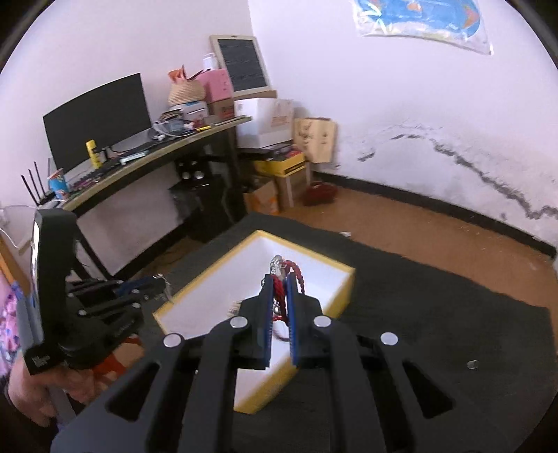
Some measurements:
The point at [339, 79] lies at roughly 122.2 centimeters from the camera.
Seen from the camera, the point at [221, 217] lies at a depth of 125.6 centimeters.
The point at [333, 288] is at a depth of 42.8 centimeters.
